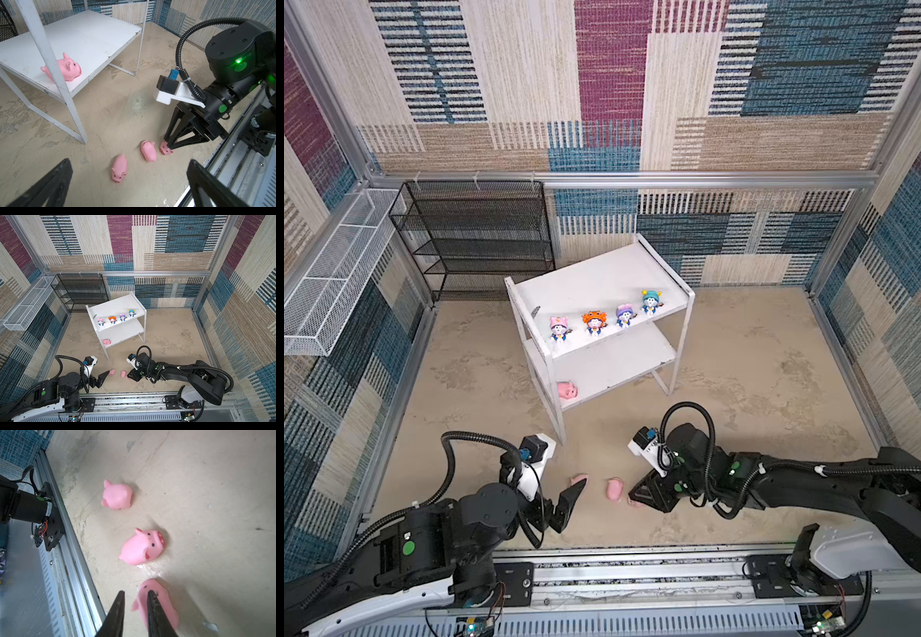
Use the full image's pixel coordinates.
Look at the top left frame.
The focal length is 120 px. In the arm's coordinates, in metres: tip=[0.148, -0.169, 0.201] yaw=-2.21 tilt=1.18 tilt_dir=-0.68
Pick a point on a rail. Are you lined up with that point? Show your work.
Rail: at (231, 152)
Where the gripper would land if lowered straight down: (120, 191)
Offset right in the image: about 0.300 m
Offset up in the image: about 0.079 m
Image right, in the arm's axes = (cos(yaw), sin(yaw)) = (cos(-2.21), sin(-2.21)) = (-0.597, -0.803)
Image up, in the arm's axes = (-sin(yaw), cos(yaw)) = (0.803, -0.597)
Move = offset right * image right + offset up * image up = 0.300 * (-0.597, -0.803) + 0.079 * (0.803, -0.597) = (-0.116, -0.288) m
New position = tip + move = (0.148, -0.169) + (-0.116, -0.288) = (0.032, -0.457) m
Distance to move = sqrt((-0.116)^2 + (-0.288)^2) = 0.310 m
Lined up (within 0.02 m)? 0.310 >= 0.02, so no
